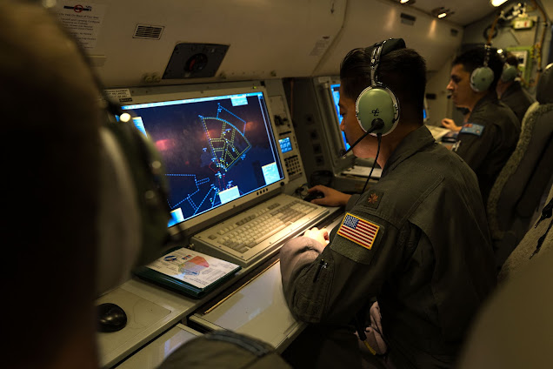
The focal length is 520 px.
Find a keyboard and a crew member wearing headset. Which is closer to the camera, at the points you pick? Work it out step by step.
Keyboard: at (258, 229), depth ≈ 159.6 cm
Crew member wearing headset: at (483, 117), depth ≈ 227.7 cm
Comparison: 159.6 < 227.7
Closer: keyboard
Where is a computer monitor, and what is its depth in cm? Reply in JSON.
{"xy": [211, 149], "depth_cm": 164.6}
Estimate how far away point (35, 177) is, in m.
0.581
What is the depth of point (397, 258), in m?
1.225
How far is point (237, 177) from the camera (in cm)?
171.7
